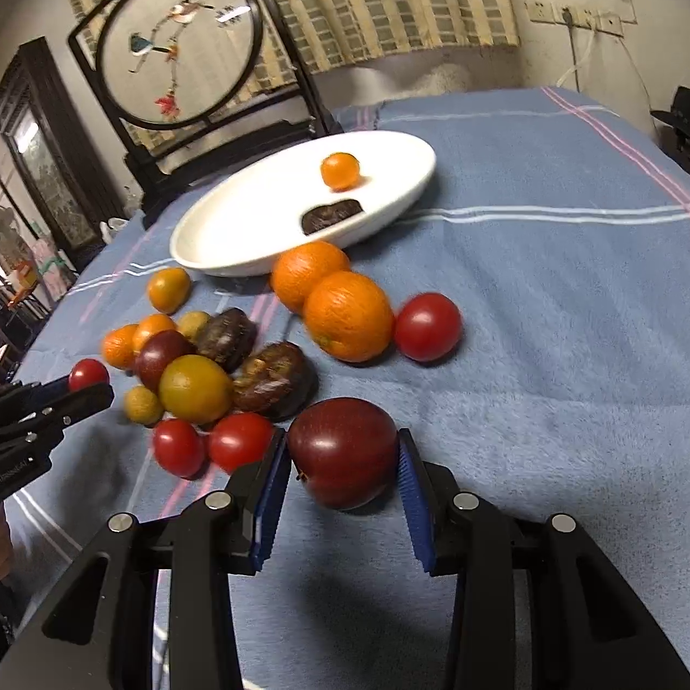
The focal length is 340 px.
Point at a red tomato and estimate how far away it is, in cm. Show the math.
Location: (427, 334)
Opposite edges: (408, 357), (447, 298)
Apparent size = sqrt((447 - 408)**2 + (357 - 298)**2) = 71 px
Real size ~ 3.2 cm
Depth = focal length * real size / apparent size = 340 * 3.2 / 71 = 15.3 cm
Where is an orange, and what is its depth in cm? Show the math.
Location: (348, 313)
Opposite edges: (317, 284), (383, 350)
Apparent size = sqrt((383 - 317)**2 + (350 - 284)**2) = 93 px
Real size ~ 4.2 cm
Depth = focal length * real size / apparent size = 340 * 4.2 / 93 = 15.4 cm
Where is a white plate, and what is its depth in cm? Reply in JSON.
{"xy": [242, 224], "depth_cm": 31.2}
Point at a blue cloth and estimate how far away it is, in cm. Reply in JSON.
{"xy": [608, 384], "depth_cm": 11.2}
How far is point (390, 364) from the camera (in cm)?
16.0
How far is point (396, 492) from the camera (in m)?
0.121
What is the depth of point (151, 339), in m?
0.185
